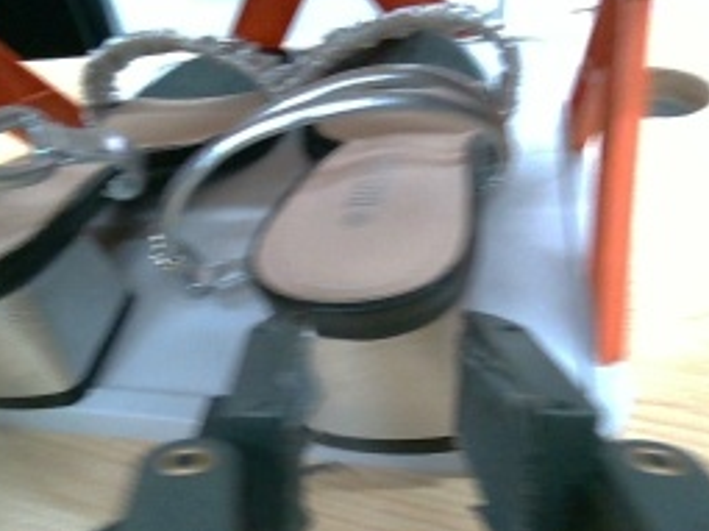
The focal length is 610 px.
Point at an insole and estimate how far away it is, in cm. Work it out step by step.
Location: (365, 237)
Edge pixels: (273, 218), (471, 218)
Size in pixels = 471 − 273 = 198 px
Real size ≈ 4.7 cm
Depth = focal length × real size / size in pixels = 610 × 4.7 / 198 = 14.5 cm
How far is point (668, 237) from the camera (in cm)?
21.0
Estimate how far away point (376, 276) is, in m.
0.128
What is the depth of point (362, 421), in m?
0.147
